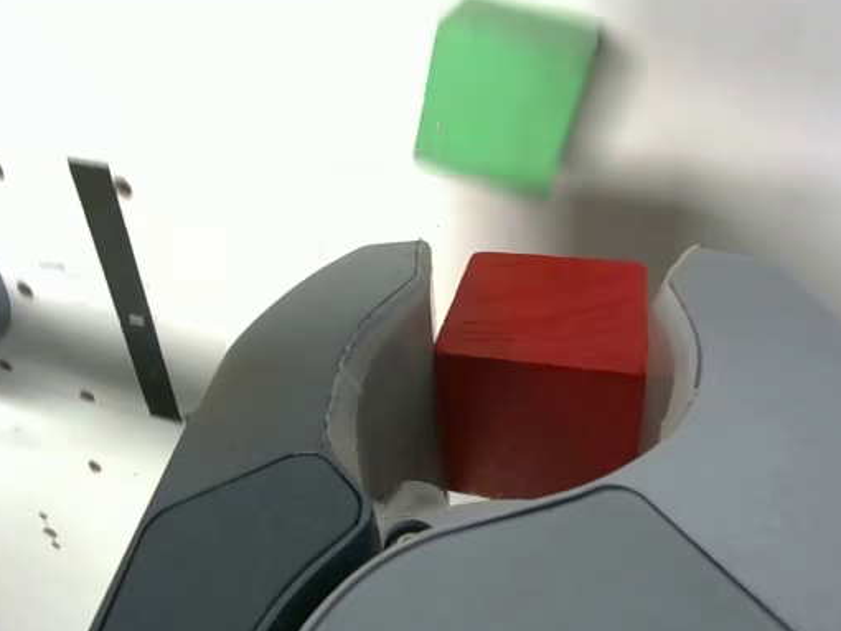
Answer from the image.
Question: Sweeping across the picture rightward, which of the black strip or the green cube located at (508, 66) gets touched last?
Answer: the green cube

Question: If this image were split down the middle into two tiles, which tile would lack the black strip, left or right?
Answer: right

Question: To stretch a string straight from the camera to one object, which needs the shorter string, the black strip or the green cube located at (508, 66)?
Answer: the green cube

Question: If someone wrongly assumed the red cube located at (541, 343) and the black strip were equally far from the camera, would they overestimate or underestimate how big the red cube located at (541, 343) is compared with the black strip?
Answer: overestimate

